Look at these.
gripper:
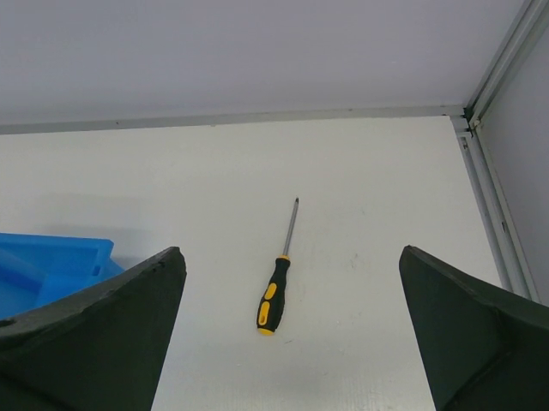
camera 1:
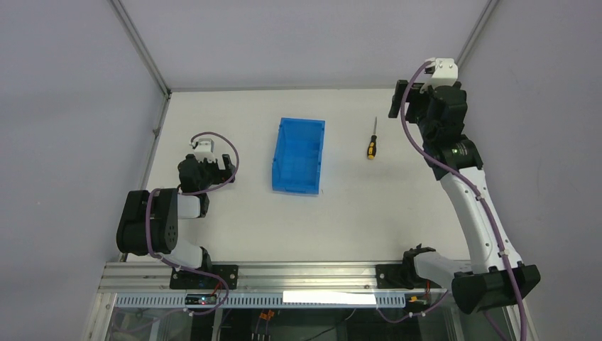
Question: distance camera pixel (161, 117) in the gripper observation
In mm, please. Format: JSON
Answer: {"answer_mm": 654}

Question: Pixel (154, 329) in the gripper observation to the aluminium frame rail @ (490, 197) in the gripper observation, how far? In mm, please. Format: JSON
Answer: {"answer_mm": 571}

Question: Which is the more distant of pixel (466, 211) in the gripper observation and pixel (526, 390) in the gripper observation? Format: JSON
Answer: {"answer": "pixel (466, 211) in the gripper observation"}

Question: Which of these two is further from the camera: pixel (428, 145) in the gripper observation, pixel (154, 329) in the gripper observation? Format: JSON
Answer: {"answer": "pixel (428, 145) in the gripper observation"}

